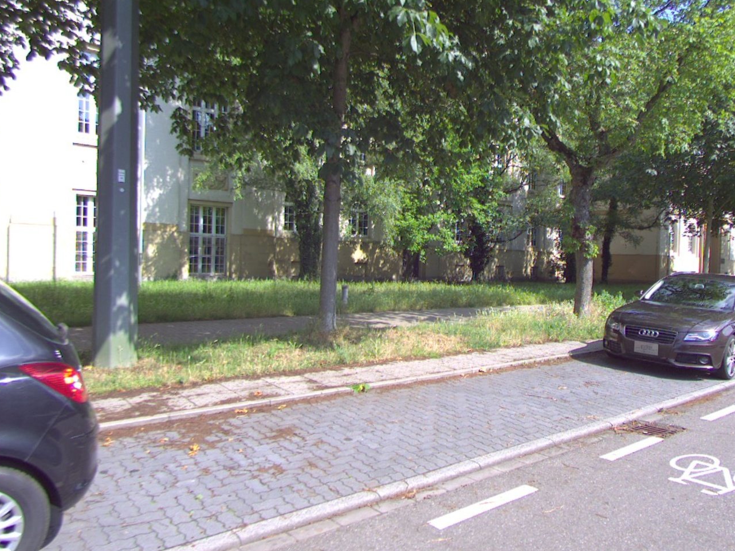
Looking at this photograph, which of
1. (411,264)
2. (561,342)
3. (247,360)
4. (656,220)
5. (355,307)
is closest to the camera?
(247,360)

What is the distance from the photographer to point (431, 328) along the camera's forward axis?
10.9 meters

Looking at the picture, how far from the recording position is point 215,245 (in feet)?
96.8

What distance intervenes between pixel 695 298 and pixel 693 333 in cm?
261

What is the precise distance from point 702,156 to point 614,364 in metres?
14.5

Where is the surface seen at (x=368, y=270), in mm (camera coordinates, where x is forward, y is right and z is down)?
(32279, 64, -290)

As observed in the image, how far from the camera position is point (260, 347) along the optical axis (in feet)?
27.0

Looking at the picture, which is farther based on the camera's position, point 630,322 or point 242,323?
point 242,323

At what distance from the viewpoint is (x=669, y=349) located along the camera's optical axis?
7855mm

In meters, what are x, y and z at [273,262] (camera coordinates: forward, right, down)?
(26.96, -4.40, -0.59)

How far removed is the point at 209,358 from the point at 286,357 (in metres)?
1.01

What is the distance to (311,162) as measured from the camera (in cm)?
2128

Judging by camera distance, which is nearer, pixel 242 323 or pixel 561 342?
pixel 561 342

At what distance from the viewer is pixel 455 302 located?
15821 millimetres

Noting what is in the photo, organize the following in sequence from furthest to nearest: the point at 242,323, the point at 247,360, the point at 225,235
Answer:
the point at 225,235 → the point at 242,323 → the point at 247,360

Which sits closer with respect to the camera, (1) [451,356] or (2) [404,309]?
(1) [451,356]

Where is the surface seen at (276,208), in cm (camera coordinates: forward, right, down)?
(2872, -456, -324)

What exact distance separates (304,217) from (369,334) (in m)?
15.7

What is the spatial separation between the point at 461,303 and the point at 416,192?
43.3 ft

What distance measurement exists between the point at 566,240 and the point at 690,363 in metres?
6.19

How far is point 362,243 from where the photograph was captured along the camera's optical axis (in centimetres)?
3186

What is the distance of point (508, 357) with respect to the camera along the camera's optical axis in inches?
334

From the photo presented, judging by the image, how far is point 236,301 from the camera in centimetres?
1335
